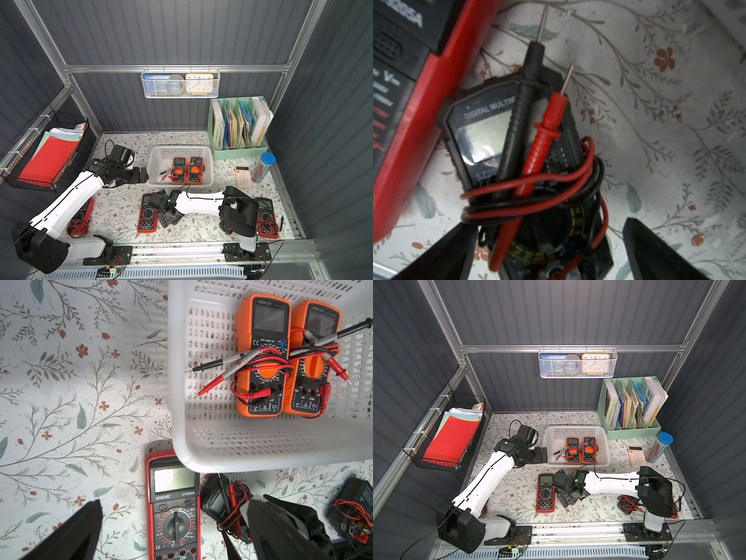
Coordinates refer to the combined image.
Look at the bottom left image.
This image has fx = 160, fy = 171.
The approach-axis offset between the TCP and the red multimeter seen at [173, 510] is 9.5 centimetres.
